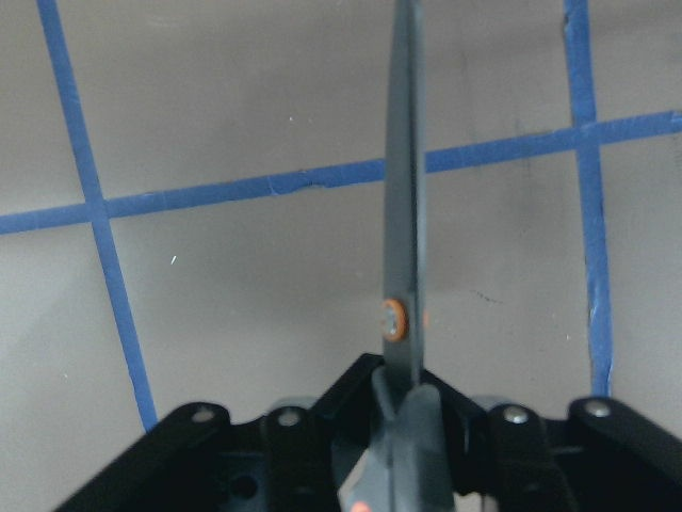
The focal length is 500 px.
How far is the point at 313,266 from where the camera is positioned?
0.247m

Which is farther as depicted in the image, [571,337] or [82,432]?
[82,432]

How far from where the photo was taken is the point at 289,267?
24.8 centimetres

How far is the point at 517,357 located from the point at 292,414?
0.171 m

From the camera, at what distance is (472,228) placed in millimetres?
235

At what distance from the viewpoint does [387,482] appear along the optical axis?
123 mm

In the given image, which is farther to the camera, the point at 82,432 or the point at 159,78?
the point at 82,432

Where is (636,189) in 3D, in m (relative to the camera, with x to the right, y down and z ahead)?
(0.130, -0.030, 0.225)

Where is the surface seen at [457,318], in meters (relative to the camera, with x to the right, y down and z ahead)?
(0.053, 0.031, 0.245)

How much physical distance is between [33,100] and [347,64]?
0.512 feet

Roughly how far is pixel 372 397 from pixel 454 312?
0.120 metres

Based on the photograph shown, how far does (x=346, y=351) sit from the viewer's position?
254 millimetres

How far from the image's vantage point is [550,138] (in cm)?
22.4

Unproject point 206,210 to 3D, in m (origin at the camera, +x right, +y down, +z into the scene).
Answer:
(-0.071, -0.022, 0.246)

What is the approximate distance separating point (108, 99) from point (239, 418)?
17.5cm

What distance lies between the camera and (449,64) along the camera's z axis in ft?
0.729

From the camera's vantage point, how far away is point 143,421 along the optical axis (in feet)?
0.899

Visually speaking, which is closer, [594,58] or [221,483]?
[221,483]

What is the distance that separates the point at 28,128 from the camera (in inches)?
9.71

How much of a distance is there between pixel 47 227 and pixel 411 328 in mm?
215

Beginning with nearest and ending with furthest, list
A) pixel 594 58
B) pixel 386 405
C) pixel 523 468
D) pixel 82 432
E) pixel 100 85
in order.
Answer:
pixel 523 468, pixel 386 405, pixel 594 58, pixel 100 85, pixel 82 432

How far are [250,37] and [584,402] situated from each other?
20.2 centimetres

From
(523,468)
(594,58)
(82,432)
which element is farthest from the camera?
(82,432)
